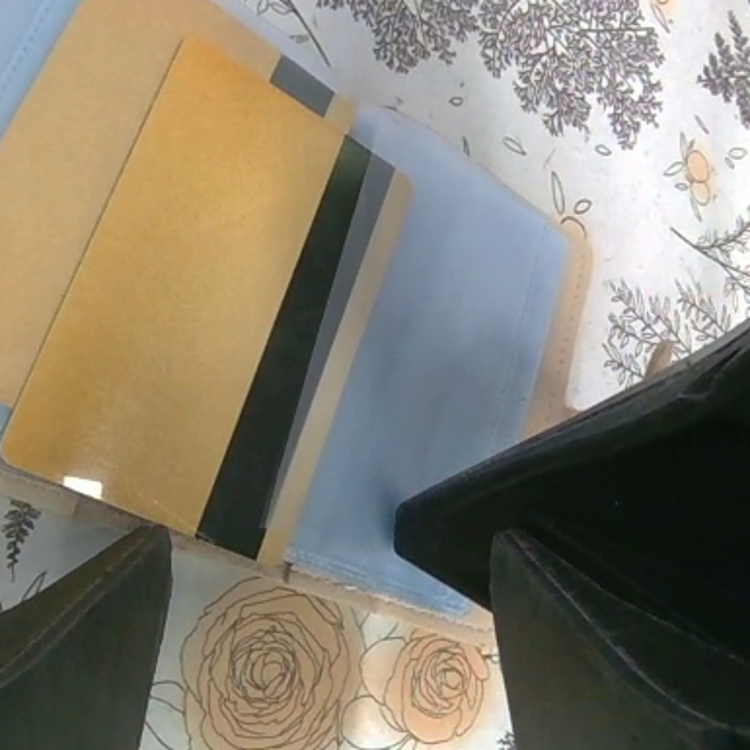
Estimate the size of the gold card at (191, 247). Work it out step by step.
True size ≈ 8.4 cm
Opposite edges: (97, 492), (258, 76)
Apparent size = √((258 - 97)² + (492 - 76)²) = 446 px
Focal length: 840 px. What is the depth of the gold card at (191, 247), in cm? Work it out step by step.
Depth = focal length × true size / apparent size = 840 × 8.4 / 446 = 15.8 cm
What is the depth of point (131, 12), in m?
0.150
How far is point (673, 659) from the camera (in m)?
0.088
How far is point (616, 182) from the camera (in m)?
0.228
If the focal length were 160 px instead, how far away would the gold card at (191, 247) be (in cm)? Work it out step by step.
Depth = focal length × true size / apparent size = 160 × 8.4 / 446 = 3.0 cm
